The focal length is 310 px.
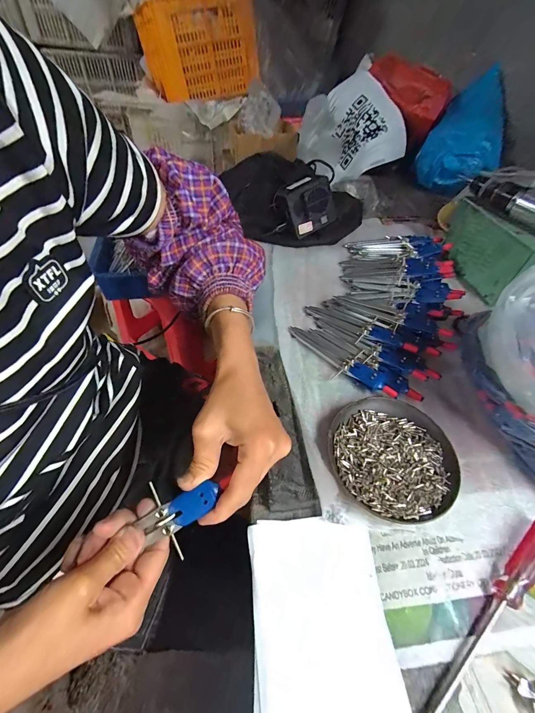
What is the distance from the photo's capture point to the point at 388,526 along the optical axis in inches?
10.33

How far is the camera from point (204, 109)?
97.9cm

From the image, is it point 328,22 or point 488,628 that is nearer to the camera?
point 488,628

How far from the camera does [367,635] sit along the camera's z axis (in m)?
0.217

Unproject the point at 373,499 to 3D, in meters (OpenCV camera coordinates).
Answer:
(0.091, 0.122, 0.261)

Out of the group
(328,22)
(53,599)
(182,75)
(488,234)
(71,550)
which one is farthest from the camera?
(328,22)

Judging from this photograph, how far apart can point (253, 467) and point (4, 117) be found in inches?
9.81

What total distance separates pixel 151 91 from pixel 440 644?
1.563 m

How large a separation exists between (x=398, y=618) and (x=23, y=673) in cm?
23.7

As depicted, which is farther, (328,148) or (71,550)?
(328,148)

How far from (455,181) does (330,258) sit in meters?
0.393

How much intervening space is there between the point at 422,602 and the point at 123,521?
234 mm

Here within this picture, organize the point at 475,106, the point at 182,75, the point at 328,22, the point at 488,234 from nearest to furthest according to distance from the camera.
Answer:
the point at 488,234 < the point at 475,106 < the point at 182,75 < the point at 328,22

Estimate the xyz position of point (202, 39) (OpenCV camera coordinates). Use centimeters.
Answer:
(-19.9, -97.6, 94.3)

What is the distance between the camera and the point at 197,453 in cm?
23.9

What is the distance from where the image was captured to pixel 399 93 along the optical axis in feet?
2.404

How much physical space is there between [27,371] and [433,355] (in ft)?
1.328

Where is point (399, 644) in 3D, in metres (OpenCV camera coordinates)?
(0.093, 0.202, 0.215)

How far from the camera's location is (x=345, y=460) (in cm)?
28.7

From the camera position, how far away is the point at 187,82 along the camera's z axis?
1000mm

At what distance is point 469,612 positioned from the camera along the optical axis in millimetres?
229

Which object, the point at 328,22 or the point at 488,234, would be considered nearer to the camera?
the point at 488,234

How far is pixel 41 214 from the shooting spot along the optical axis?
192mm
